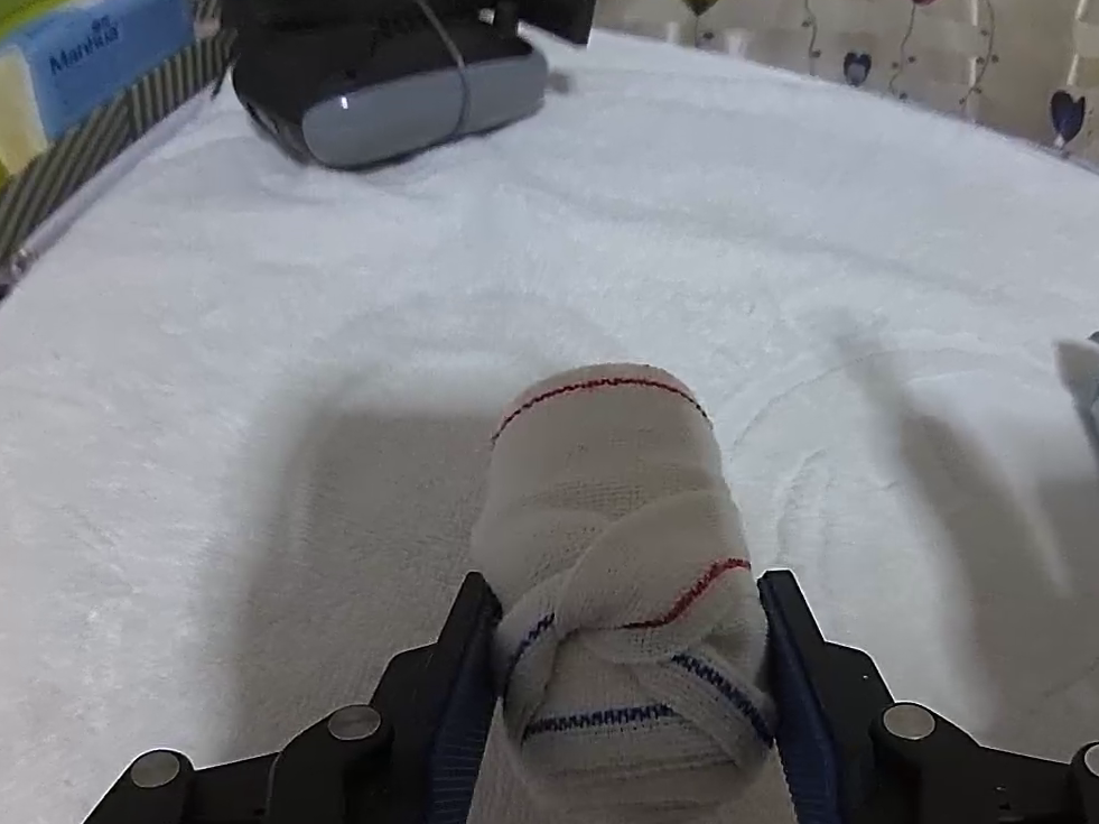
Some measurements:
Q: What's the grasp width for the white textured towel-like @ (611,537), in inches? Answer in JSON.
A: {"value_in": 1.5}
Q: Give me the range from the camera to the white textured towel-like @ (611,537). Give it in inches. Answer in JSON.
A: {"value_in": 3.8}
